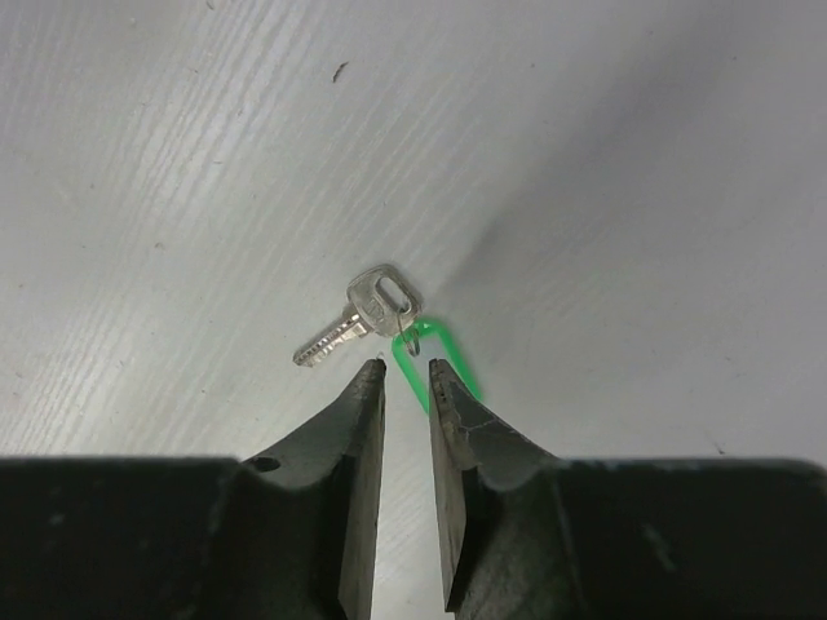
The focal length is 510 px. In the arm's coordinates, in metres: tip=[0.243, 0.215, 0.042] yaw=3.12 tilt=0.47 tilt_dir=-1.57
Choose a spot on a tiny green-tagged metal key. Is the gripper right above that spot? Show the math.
Tiny green-tagged metal key: pixel (432, 336)
Going straight down, the gripper lands at: (408, 320)
Gap right in the picture ≈ 0.008 m
Gap up in the picture ≈ -0.007 m
Picture right, in the arm's axes = (cos(yaw), sin(yaw)) = (cos(3.12), sin(3.12)) = (-1.000, 0.022)
Picture up, in the arm's axes = (-sin(yaw), cos(yaw)) = (-0.022, -1.000)
Move = gap right × picture right + gap up × picture up = 0.008 × (-1.000, 0.022) + (-0.007) × (-0.022, -1.000) = (-0.008, 0.007) m
Target = tip + move = (0.243, 0.215) + (-0.008, 0.007) = (0.235, 0.222) m
Length of the move = √((-0.008)² + 0.007²) = 0.011 m
Lined up (within 0.02 m)? 0.011 < 0.02, so yes
